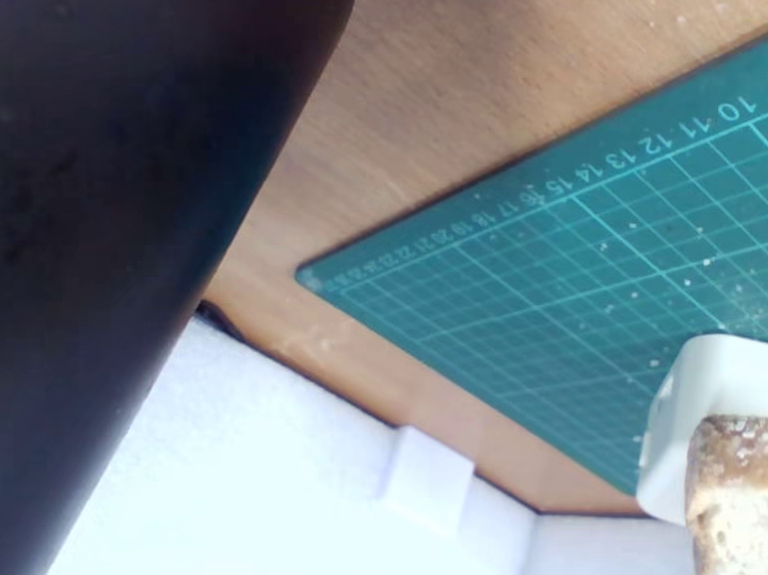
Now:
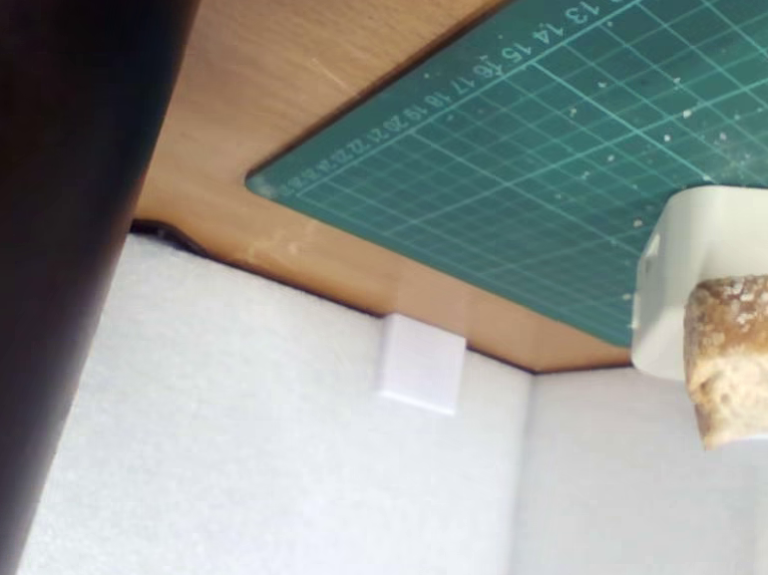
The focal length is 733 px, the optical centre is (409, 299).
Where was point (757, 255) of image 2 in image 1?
[763, 402]
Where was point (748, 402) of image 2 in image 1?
[743, 545]
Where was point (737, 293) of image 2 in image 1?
[739, 430]
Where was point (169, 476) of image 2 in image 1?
[163, 549]
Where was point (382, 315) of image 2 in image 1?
[396, 425]
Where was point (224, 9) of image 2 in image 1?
[313, 117]
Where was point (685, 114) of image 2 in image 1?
[705, 262]
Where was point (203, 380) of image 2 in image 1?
[216, 458]
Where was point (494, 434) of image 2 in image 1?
[489, 569]
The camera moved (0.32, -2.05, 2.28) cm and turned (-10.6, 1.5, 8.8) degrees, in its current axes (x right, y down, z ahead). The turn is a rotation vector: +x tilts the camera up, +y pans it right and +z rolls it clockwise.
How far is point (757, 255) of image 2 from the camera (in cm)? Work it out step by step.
In image 1: (763, 402)
Lens distortion: small
With the camera's turn undone = (763, 402) rotated by (10.6, -1.5, -8.8) degrees = (740, 213)
Shift in y = 213 - 255 = -42 px
Pixels from centre = 213 - 299 = -86 px
Depth = (focal length * move down - pixels from centre * move ahead) / shift = (733 * (-2.05) - (-86) * 2.28) / (-42) = (-1502.65 - (-196.08)) / (-42) = -1306.57 / (-42) = 31.1 cm
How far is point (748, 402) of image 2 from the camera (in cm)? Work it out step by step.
In image 1: (743, 545)
Lens distortion: small
With the camera's turn undone = (743, 545) rotated by (10.6, -1.5, -8.8) degrees = (730, 351)
Shift in y = 351 - 402 = -51 px
Pixels from centre = 351 - 299 = 52 px
Depth = (focal length * move down - pixels from centre * move ahead) / shift = (733 * (-2.05) - 52 * 2.28) / (-51) = (-1502.65 - 118.56) / (-51) = -1621.21 / (-51) = 31.8 cm
